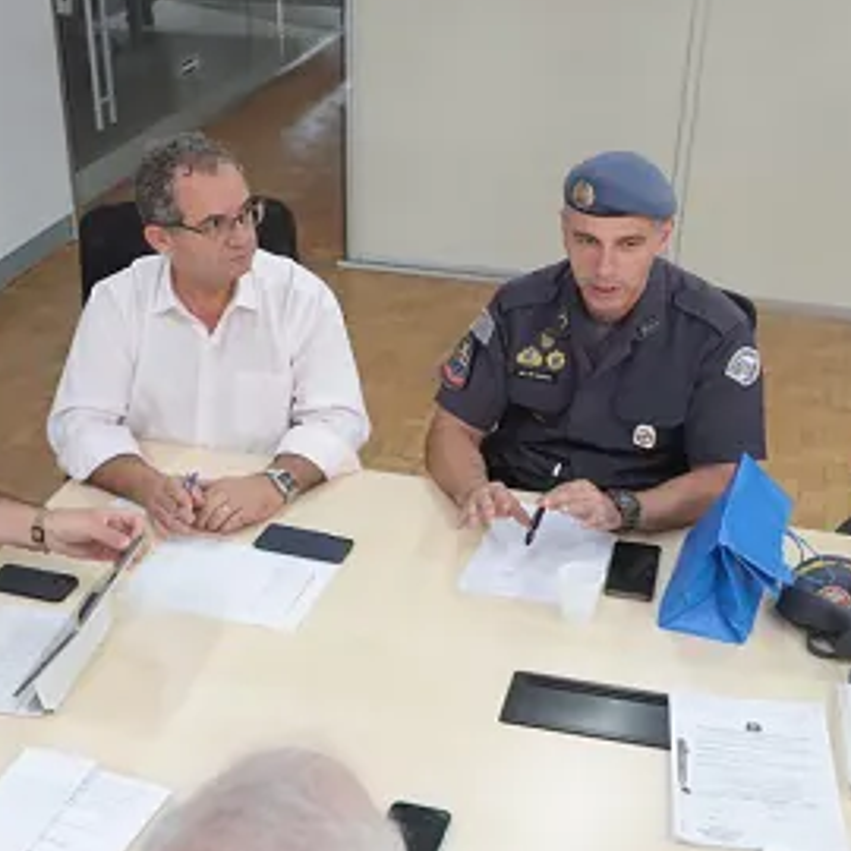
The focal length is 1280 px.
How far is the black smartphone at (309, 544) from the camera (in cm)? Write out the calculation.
Edges: (259, 534), (350, 553)
Real span parallel to the image plane ≈ 15.3 cm
Span in pixels = √((350 − 259)² + (553 − 534)²) = 93 px
Depth = focal length × real span ÷ span in pixels = 1280 × 15.3 ÷ 93 = 210.6 cm
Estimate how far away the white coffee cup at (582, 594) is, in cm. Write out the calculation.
Edges: (579, 560), (579, 621)
Real span parallel to the image plane ≈ 9.1 cm
Span in pixels = 621 − 560 = 61 px
Depth = focal length × real span ÷ span in pixels = 1280 × 9.1 ÷ 61 = 191.0 cm
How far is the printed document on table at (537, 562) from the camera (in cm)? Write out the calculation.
Edges: (474, 549), (606, 567)
Real span parallel to the image plane ≈ 21.7 cm
Span in pixels = √((606 − 474)² + (567 − 549)²) = 133 px
Depth = focal length × real span ÷ span in pixels = 1280 × 21.7 ÷ 133 = 208.8 cm
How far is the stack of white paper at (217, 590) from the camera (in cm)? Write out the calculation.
Edges: (135, 567), (318, 596)
Real span parallel to the image plane ≈ 29.0 cm
Span in pixels = √((318 − 135)² + (596 − 567)²) = 185 px
Depth = focal length × real span ÷ span in pixels = 1280 × 29.0 ÷ 185 = 200.6 cm
